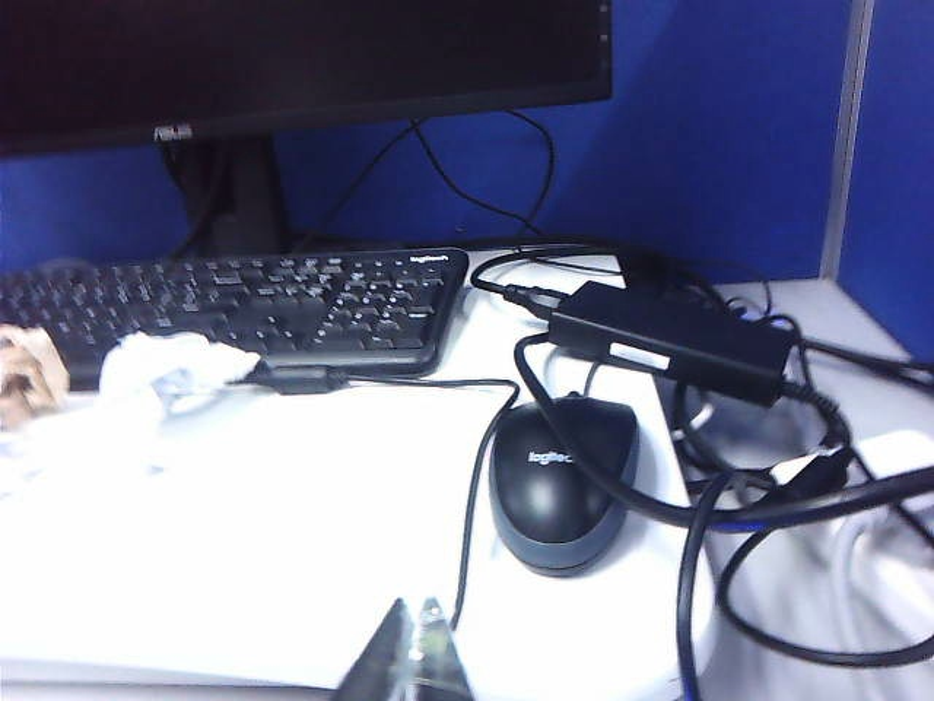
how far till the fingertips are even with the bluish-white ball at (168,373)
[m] Approximately 0.252 metres.
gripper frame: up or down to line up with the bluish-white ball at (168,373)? Down.
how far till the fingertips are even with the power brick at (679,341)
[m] Approximately 0.259 metres.
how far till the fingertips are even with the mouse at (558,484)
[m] Approximately 0.129 metres.
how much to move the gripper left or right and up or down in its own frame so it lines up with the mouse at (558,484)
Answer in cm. Right by 3.8 centimetres, down by 9.6 centimetres.
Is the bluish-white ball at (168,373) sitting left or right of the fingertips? Left.
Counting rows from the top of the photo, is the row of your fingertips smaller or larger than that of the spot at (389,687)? Smaller.
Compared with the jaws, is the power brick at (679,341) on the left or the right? Right.
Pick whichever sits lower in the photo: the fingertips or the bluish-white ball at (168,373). The fingertips.
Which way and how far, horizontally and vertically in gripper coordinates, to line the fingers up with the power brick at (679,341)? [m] Right by 0.117 metres, down by 0.109 metres.
